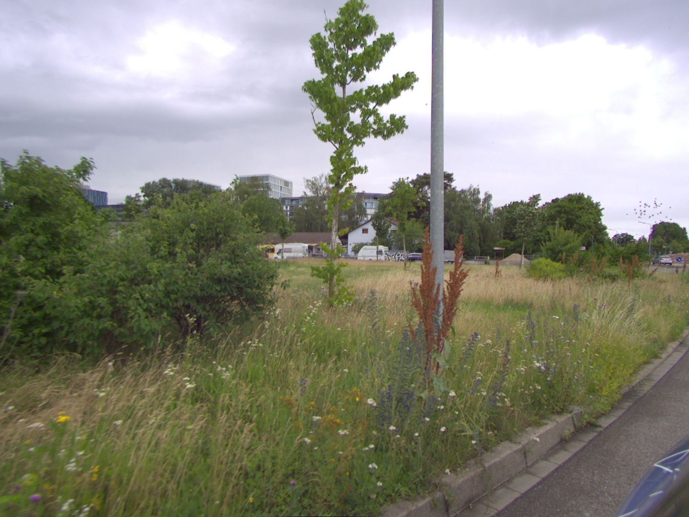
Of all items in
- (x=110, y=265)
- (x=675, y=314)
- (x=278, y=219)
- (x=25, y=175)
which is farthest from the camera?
(x=278, y=219)

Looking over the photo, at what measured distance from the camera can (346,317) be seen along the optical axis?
6918 millimetres

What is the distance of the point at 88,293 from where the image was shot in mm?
3990

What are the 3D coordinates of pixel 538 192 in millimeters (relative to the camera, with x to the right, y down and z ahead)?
(14373, -4706, 32367)

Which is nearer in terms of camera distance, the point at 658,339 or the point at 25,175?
the point at 25,175

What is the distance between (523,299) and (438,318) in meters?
4.23

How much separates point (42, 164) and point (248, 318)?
321 cm

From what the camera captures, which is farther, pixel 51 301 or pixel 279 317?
pixel 279 317

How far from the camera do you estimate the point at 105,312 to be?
3978mm

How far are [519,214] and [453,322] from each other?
1103 inches

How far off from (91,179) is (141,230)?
1222mm

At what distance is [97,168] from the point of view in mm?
5442

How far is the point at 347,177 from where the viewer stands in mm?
7192

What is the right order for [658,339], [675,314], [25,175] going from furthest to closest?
[675,314] → [658,339] → [25,175]

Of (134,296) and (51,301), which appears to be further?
(134,296)

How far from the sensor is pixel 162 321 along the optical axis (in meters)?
5.53

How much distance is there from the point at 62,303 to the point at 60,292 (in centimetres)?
10

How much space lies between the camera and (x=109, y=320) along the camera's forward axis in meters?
4.19

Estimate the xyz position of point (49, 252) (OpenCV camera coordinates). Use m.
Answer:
(-3.26, -0.06, 4.57)

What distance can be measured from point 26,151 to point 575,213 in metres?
66.9

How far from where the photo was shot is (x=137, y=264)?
4.21 metres

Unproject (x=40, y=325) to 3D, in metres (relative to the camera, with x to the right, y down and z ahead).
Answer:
(-3.25, 0.69, 4.43)

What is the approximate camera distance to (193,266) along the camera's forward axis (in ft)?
17.3
